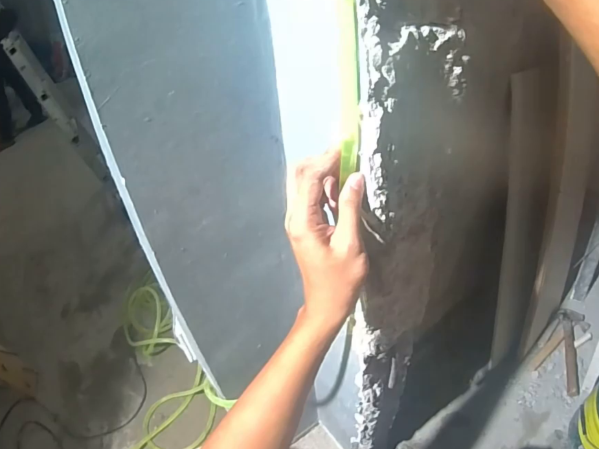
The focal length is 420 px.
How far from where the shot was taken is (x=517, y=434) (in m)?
0.939

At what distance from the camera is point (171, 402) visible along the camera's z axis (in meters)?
1.215

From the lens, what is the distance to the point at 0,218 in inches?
75.92

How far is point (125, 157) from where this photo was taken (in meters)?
0.386

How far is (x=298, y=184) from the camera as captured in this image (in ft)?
1.270

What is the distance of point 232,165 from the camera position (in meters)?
0.469

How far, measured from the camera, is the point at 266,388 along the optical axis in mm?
390

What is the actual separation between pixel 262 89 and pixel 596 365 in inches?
43.95

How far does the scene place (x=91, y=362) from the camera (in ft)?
4.515

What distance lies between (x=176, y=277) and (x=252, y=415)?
0.637 feet

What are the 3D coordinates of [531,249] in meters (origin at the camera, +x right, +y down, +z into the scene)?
(0.549, 0.047, 0.895)

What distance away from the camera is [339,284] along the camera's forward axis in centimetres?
38.3

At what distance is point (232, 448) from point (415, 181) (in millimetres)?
337

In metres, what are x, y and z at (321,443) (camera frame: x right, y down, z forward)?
(0.053, 0.550, 0.965)

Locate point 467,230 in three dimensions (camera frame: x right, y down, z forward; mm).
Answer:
(379, 7, 902)

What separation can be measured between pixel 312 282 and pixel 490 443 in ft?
2.975
